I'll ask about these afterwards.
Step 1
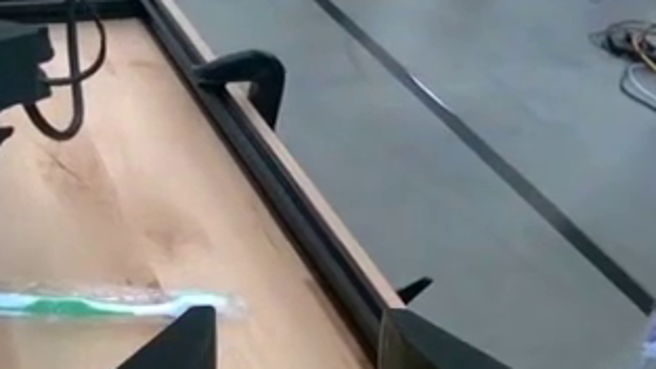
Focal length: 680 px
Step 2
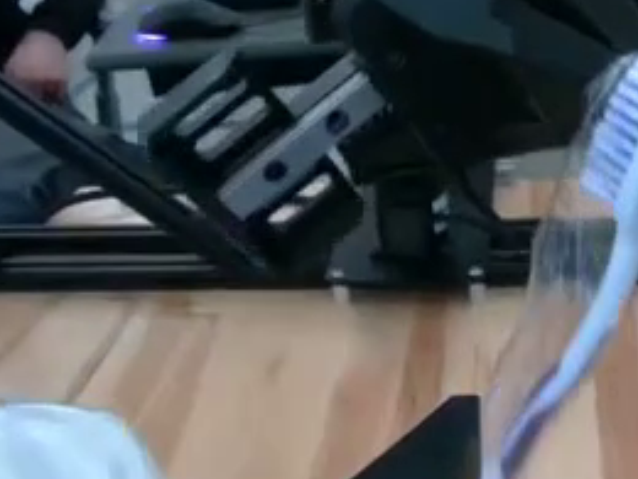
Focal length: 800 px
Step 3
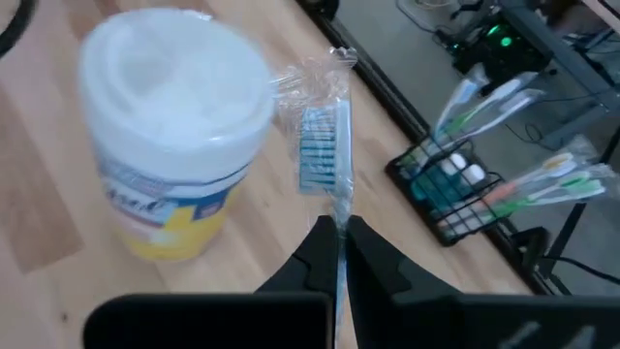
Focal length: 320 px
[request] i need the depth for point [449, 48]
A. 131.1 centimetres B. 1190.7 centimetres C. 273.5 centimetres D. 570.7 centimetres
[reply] C
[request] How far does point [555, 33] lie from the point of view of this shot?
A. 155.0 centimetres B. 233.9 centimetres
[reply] B
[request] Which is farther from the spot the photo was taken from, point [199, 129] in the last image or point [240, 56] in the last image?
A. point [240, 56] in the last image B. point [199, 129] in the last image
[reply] A
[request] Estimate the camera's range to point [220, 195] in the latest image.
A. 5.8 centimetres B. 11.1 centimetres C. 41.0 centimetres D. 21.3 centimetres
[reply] D
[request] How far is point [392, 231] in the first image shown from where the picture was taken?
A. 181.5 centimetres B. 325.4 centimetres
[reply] A
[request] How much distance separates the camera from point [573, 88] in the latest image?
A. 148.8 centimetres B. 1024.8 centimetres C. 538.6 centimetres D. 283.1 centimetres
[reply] D
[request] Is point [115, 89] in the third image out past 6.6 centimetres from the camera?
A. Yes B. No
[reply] A
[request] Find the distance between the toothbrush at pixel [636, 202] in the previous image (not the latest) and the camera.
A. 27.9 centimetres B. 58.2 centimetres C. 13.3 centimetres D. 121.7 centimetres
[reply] C
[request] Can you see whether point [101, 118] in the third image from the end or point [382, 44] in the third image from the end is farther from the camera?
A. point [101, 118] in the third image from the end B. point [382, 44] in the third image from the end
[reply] B
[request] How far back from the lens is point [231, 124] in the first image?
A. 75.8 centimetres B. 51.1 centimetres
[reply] B
